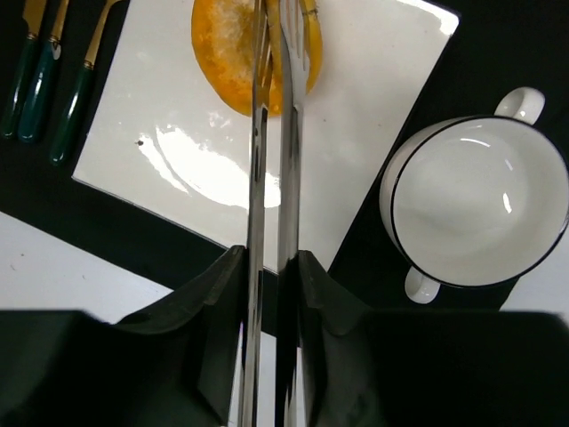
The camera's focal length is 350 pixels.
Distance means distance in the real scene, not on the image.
Distance between the point at (220,222) and the point at (77,199) please
Tell me briefly.
It's about 123mm.
What depth does the camera see the point at (210,224) at? Tell me briefly.
Roughly 270mm.
Please verify whether the lens is less than 100mm from the point at (220,222).
nope
Which is the far one, the point at (398,39) or the point at (96,81)? Tell me briefly.
The point at (96,81) is the farther one.
So how far away from us is the point at (537,298) in this picture? Tell me briefly.
Depth: 272mm.
For this image, determine the depth of the point at (61,140). Tell me briefly.
The point at (61,140) sits about 271mm away.
What is the distance between the camera and the point at (77,199)? Tell me briefly.
Maybe 285mm.
